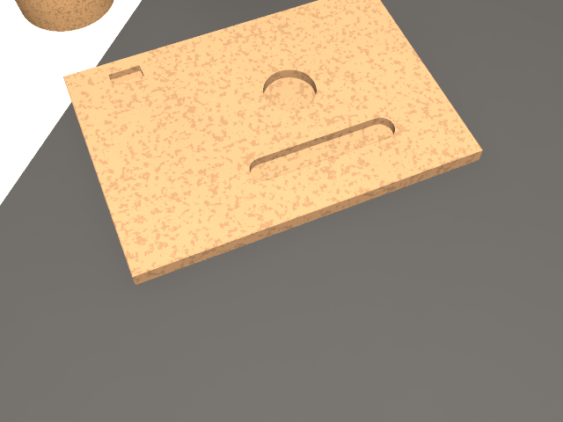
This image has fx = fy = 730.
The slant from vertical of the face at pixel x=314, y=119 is 90°.
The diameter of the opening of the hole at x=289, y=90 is 3 centimeters.
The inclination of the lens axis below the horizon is 59°.
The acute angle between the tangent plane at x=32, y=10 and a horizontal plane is 85°.
